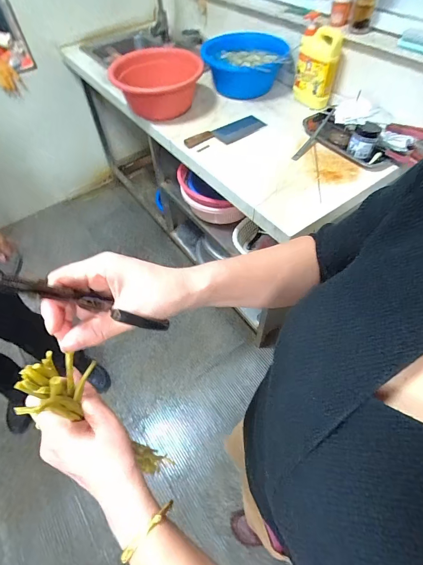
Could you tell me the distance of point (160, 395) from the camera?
1.349 metres

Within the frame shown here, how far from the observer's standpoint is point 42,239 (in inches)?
78.56

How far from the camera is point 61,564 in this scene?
1038mm

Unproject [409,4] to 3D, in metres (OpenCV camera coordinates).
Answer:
(0.538, -0.755, 0.836)

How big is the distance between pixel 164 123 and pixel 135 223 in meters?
0.874

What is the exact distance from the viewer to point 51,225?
6.532 feet

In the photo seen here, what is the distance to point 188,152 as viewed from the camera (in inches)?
39.38

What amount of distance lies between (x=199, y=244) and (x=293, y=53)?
862 millimetres

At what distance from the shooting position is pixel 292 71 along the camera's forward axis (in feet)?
3.728

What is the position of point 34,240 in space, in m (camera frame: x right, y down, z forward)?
(-1.134, -0.267, 1.972)

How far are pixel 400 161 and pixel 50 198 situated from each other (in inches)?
81.16

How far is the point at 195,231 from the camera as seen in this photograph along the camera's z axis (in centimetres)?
160.1

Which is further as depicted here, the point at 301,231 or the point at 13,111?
the point at 13,111

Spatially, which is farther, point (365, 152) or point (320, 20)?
point (320, 20)

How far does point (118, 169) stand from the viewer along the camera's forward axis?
2154 mm

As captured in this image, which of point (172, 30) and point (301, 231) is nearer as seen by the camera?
point (301, 231)

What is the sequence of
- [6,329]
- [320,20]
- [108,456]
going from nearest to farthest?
1. [108,456]
2. [6,329]
3. [320,20]

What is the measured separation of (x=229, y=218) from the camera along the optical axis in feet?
3.867

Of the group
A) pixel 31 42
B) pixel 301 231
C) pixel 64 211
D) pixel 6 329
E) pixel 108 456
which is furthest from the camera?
pixel 64 211

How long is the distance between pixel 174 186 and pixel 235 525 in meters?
1.343

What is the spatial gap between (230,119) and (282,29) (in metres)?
0.381

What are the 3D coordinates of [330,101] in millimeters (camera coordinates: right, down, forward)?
(403, -611, 1038)

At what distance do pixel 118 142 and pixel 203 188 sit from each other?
107.1cm
